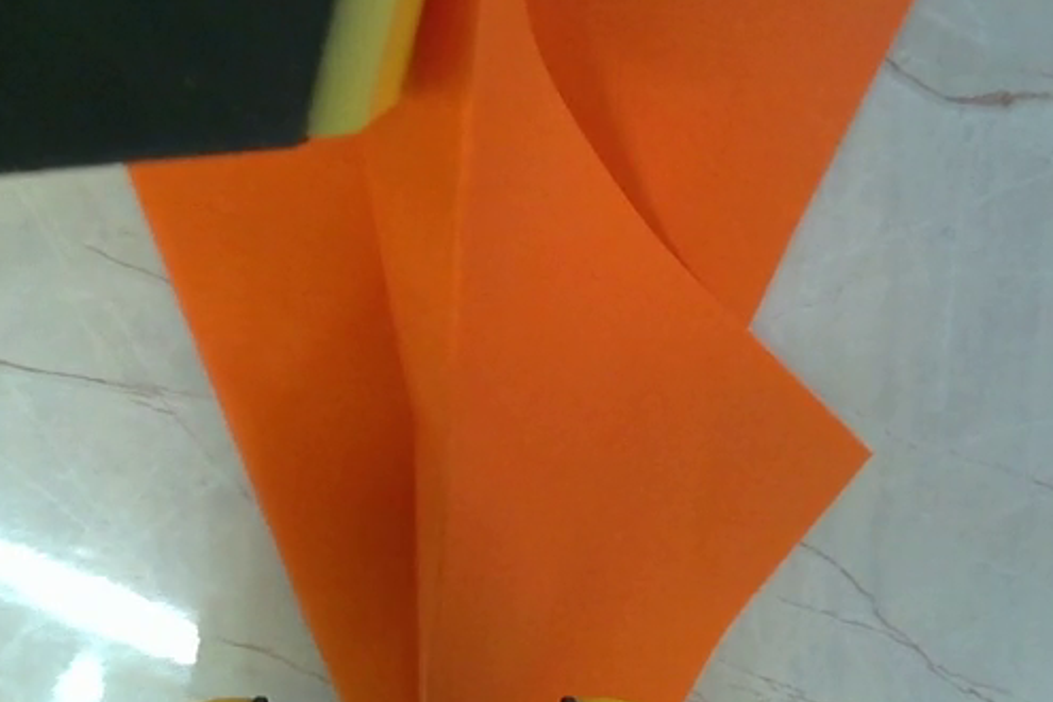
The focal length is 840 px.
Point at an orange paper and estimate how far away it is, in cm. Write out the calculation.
Position in the image: (532, 460)
Edge pixels: (267, 513), (744, 319)
Apparent size = √((744 - 267)² + (513 - 319)²) = 515 px
Actual size ≈ 6.8 cm
Distance from the camera = focal length · actual size / apparent size = 840 · 6.8 / 515 = 11.1 cm
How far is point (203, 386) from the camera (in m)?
0.112
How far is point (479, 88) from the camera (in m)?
0.101
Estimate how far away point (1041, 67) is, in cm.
10.4
